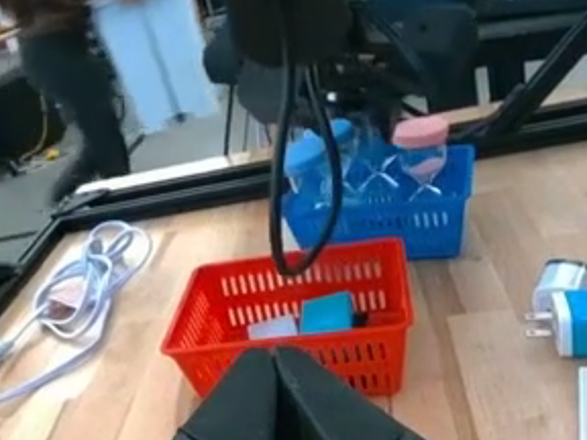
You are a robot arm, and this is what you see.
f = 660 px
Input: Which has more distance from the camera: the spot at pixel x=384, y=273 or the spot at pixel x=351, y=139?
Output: The spot at pixel x=351, y=139
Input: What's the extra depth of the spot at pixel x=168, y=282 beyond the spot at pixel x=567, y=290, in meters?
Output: About 0.184 m
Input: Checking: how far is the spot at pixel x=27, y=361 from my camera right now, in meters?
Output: About 0.514 m
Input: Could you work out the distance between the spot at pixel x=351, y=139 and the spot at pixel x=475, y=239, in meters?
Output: About 0.129 m
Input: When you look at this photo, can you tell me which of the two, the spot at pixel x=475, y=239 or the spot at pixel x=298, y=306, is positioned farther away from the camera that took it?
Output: The spot at pixel x=475, y=239
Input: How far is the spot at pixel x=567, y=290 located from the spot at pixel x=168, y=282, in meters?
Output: About 0.334 m
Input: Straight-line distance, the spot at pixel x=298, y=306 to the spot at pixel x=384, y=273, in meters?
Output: About 0.065 m
